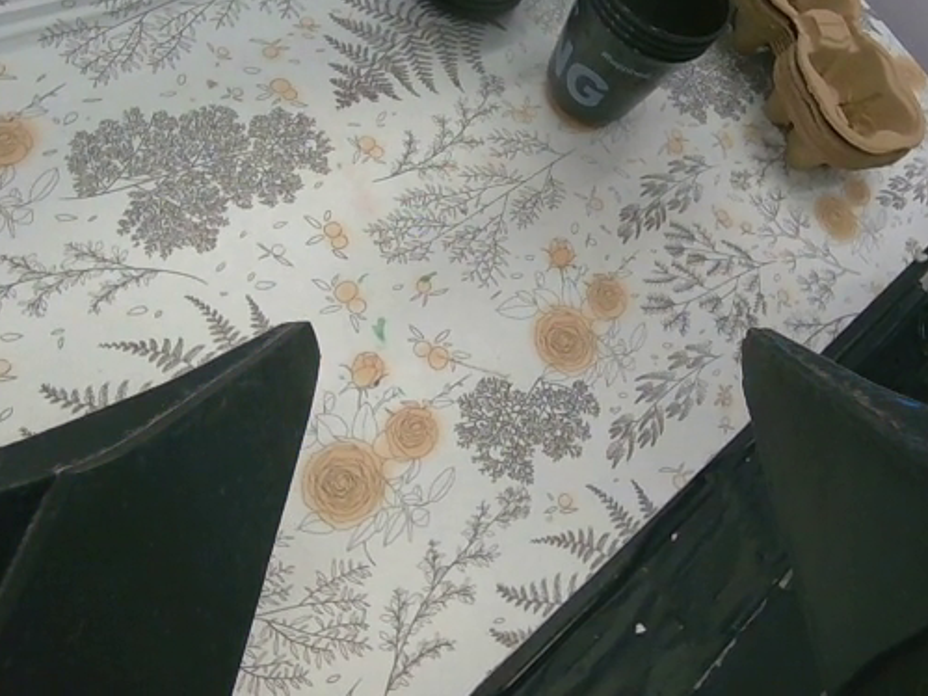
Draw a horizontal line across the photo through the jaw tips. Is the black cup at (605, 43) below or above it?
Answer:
Above
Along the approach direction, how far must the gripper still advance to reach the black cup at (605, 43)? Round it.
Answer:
About 28 centimeters
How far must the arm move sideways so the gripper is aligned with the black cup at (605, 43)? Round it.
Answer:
4 centimeters to the right
